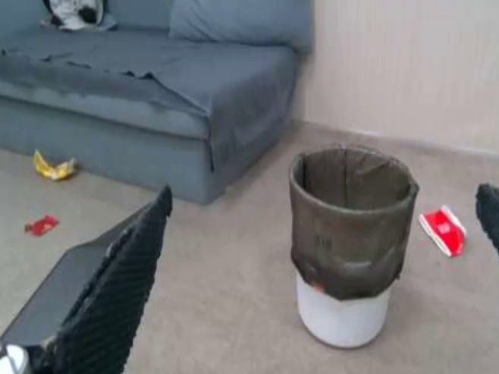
Not the length, the width: how wide is the trash bin at (349, 245)? Roughly is fine. Use a full sentence.
The trash bin at (349, 245) is roughly 229 mm across.
What's farther from the viewpoint: the yellow wrapper at (51, 168) or the red-and-white carton at (445, 229)? Use a full sentence.
Of the yellow wrapper at (51, 168) and the red-and-white carton at (445, 229), the camera is farther from the yellow wrapper.
Tell me how far into the scene the small red wrapper at (41, 224) sits, measured from the camera. Roughly is fine. Use a full sentence.
The camera sees the small red wrapper at (41, 224) at a depth of 1092 mm.
Distance of the trash bin at (349, 245) from the lens? Roughly is fine. Use a full sentence.
The depth of the trash bin at (349, 245) is 710 mm.
